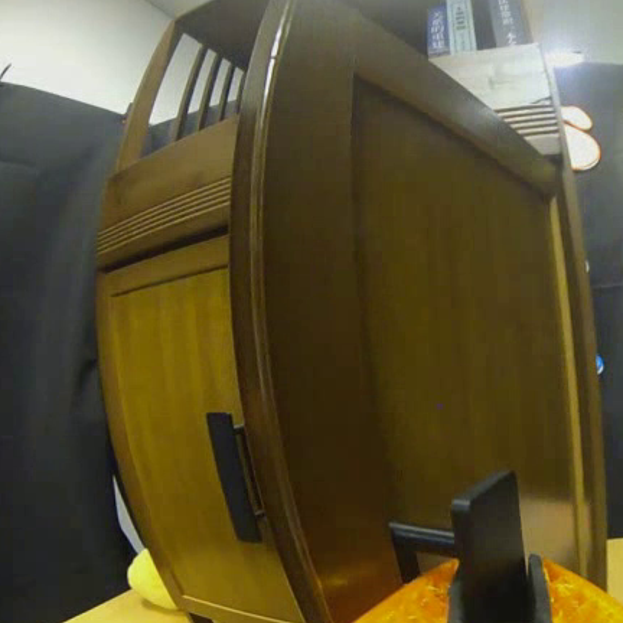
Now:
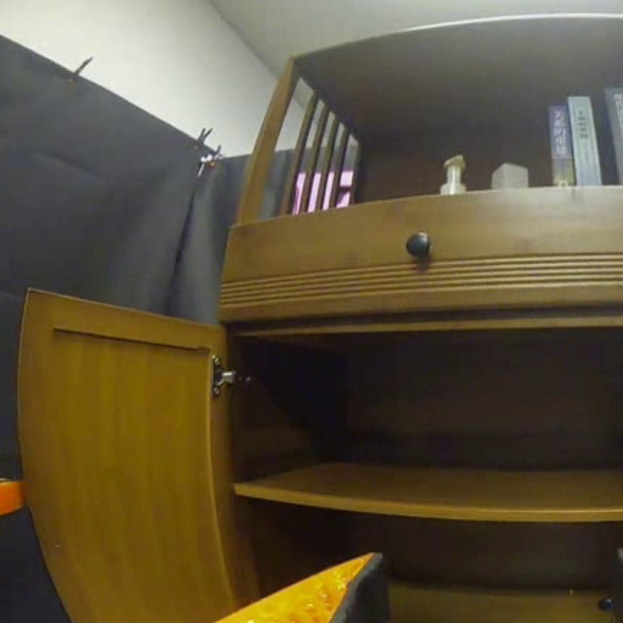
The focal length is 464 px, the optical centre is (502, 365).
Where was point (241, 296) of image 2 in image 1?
[112, 239]
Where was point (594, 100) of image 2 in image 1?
out of view
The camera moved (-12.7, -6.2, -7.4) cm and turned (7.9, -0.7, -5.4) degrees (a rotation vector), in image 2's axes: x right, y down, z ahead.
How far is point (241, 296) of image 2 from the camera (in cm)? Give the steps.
Same point in image 1: (112, 239)
Lens distortion: too large to triangulate
Depth: about 49.6 cm
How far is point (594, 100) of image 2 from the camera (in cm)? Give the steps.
Same point in image 1: out of view, so can't triangulate
Depth: about 64.8 cm
